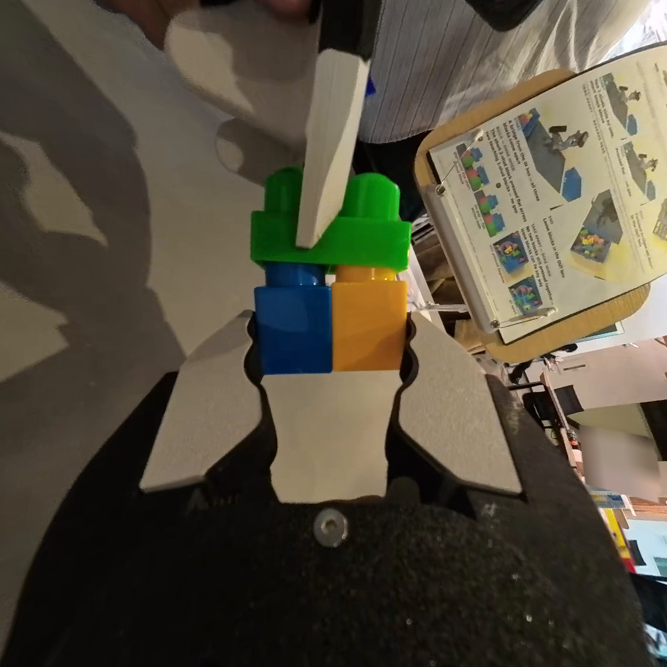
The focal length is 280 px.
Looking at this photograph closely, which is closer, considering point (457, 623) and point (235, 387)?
point (457, 623)

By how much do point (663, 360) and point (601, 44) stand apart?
22.439 ft

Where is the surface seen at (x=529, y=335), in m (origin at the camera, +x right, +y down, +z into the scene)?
(0.278, 0.003, 0.397)

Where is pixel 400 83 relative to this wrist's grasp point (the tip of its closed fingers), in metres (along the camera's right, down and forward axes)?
(0.117, -0.428, 0.346)

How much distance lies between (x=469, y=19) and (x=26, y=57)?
56.8 cm

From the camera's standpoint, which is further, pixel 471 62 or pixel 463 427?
pixel 471 62

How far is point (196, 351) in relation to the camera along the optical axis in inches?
3.82

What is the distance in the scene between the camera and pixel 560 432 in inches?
100.16

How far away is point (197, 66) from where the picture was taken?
0.271ft

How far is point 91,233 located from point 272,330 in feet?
0.435

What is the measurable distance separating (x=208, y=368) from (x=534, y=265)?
0.441 meters

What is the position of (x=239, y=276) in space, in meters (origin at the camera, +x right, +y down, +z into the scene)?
(-0.078, -0.047, 0.234)

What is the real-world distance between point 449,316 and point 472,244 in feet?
3.785

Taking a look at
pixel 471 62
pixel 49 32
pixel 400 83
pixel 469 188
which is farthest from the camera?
pixel 400 83

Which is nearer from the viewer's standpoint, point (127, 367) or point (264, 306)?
point (264, 306)

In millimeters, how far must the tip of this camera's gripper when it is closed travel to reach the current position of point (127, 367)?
116

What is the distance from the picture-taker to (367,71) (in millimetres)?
84

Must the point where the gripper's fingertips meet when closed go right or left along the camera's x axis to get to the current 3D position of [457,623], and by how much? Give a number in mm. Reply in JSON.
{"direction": "right", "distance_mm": 18}

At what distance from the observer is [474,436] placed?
0.228 ft

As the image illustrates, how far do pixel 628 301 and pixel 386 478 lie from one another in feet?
1.361

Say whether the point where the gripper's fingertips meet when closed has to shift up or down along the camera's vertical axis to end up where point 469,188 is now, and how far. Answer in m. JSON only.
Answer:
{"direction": "up", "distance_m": 0.182}

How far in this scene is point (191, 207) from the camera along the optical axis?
21.7 cm

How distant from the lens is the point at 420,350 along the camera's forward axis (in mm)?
99

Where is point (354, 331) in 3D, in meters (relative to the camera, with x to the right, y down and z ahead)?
(0.009, -0.001, 0.117)

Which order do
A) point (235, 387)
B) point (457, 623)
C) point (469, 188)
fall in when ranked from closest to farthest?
point (457, 623), point (235, 387), point (469, 188)

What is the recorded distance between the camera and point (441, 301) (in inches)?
57.61

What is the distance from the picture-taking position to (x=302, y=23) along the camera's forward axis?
85mm
